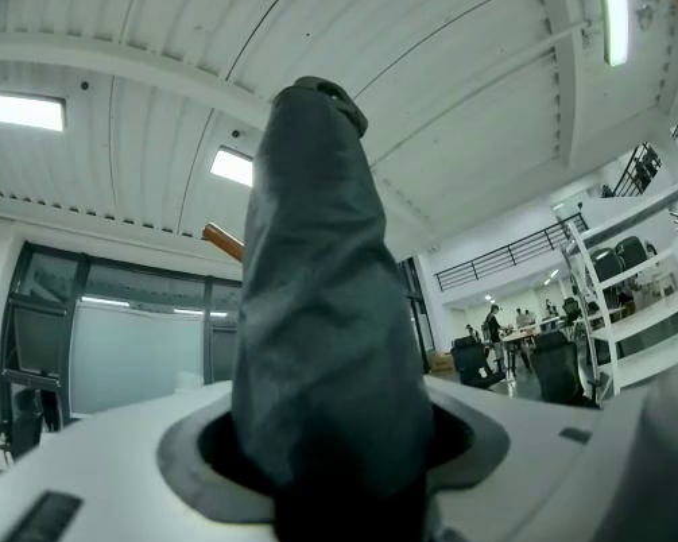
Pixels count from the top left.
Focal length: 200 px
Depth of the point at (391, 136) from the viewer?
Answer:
That's 1.37 metres.
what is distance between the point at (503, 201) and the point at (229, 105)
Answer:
It comes to 3.08 metres.
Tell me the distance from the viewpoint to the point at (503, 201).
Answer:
2.23 metres or so.
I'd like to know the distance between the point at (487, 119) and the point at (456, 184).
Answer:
roughly 0.75 metres
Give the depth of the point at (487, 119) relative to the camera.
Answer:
Looks like 1.21 metres.
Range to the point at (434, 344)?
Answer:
Roughly 6.29 metres from the viewpoint.
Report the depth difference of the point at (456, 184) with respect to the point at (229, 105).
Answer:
Roughly 1.09 metres farther from the camera.
